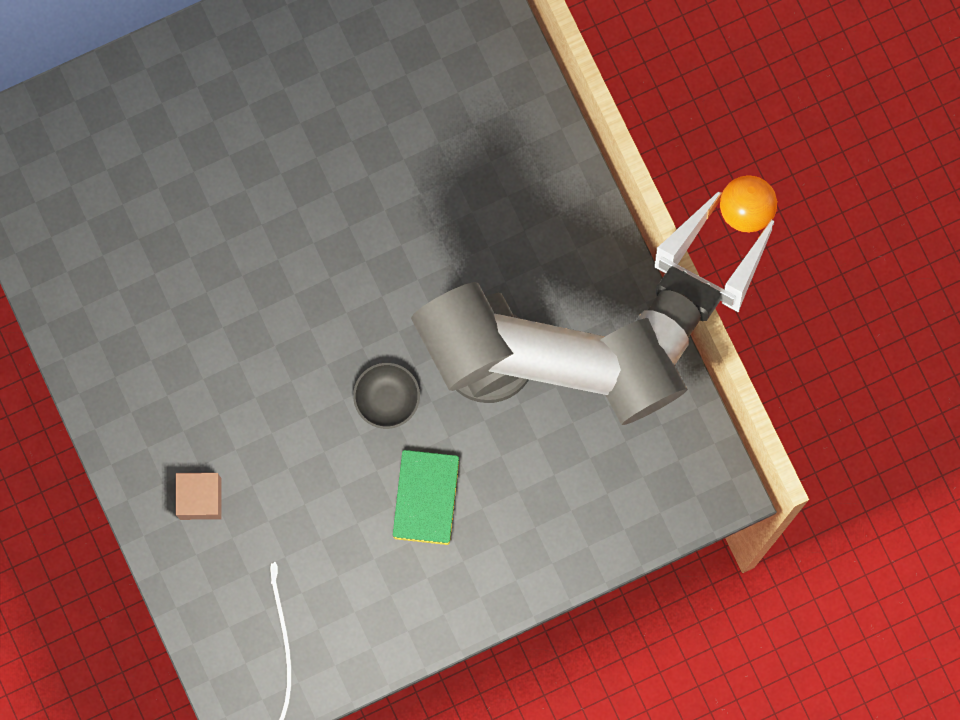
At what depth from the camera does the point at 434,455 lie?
4.040 meters

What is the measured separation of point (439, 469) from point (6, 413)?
106.5 cm

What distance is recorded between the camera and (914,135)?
16.142 feet

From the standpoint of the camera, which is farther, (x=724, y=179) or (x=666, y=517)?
(x=724, y=179)

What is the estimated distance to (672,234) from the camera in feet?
13.011

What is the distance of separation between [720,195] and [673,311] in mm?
197

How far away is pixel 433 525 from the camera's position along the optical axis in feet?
13.207

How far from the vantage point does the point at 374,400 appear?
4.076 metres

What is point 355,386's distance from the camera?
4.056 metres

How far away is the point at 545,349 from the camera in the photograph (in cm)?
383.2

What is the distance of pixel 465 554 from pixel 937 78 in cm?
133.8

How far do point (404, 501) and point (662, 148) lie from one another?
3.581 feet

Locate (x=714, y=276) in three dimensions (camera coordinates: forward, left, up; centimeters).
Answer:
(488.6, -36.1, 12.9)

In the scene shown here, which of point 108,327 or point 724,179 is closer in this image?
point 108,327

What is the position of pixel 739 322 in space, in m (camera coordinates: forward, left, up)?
(4.874, -0.399, 0.058)

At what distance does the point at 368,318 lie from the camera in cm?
409.8

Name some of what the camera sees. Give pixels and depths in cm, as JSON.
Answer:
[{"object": "cube", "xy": [198, 496], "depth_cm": 400.9}]

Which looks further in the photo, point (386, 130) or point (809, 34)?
point (809, 34)
